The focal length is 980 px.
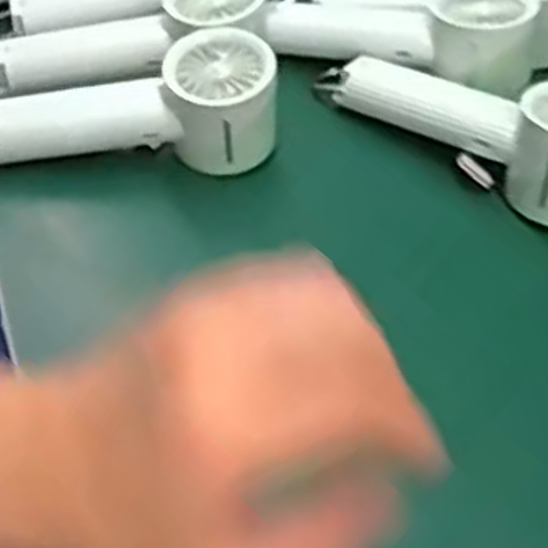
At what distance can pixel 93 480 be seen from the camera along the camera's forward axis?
12.85 inches

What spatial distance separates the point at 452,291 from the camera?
59.6 cm

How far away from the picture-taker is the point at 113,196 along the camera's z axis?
23.79 inches

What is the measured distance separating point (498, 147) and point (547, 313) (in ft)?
0.320

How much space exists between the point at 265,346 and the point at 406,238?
30.8 centimetres

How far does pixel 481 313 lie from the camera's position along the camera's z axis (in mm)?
591

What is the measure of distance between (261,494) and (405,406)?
5.4 centimetres

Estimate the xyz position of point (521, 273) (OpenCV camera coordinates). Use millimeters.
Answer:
(138, -2, 587)

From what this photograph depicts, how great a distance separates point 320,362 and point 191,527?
0.211 feet

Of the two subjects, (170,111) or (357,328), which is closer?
(357,328)

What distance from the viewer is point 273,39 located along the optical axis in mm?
635

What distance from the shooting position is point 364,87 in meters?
0.619

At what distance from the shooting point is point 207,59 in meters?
0.564

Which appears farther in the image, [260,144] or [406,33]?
[406,33]

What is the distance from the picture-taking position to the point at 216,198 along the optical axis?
614mm

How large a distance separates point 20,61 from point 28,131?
6.5 cm

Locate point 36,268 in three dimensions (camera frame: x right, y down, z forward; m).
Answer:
(-0.147, -0.003, 0.602)

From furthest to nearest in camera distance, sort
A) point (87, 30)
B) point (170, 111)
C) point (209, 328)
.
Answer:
point (87, 30) → point (170, 111) → point (209, 328)

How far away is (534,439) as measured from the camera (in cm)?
57.8

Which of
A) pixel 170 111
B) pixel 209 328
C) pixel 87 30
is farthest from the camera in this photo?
pixel 87 30

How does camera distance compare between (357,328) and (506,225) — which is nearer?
(357,328)

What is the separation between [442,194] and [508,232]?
0.140ft

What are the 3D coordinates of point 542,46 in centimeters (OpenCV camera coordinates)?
(17.6, -15.2, 67.0)
